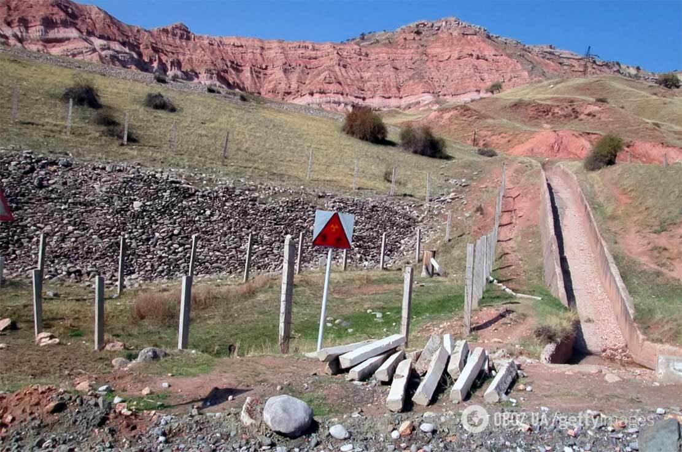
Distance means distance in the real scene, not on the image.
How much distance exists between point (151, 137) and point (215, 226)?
1056cm

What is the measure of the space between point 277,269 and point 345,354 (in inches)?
522

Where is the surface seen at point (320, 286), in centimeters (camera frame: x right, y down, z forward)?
(-61, 183, 1712)

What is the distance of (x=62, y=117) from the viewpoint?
90.8 ft

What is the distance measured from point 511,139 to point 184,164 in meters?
43.8

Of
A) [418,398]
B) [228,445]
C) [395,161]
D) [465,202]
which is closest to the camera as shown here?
[228,445]

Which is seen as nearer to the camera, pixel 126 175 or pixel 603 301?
pixel 603 301

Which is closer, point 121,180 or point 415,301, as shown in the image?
point 415,301

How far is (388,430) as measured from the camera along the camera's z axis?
5.41 meters

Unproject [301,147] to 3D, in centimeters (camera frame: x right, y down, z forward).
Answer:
(-247, -493, 3569)

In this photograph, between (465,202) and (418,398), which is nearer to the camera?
(418,398)

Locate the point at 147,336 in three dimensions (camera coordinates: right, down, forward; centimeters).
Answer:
(-388, 220, 1133)

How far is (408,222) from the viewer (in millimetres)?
26469

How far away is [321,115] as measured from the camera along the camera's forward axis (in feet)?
166

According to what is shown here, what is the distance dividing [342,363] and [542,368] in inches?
116

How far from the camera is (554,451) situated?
507cm

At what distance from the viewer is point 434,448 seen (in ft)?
16.9

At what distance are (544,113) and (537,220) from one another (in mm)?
53019

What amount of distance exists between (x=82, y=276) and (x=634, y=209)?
20343 mm

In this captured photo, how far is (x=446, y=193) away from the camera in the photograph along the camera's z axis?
100ft

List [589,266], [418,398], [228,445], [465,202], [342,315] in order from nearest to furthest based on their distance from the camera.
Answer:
[228,445], [418,398], [342,315], [589,266], [465,202]

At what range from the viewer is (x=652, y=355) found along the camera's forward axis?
462 inches

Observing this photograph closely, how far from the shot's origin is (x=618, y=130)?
60656 mm
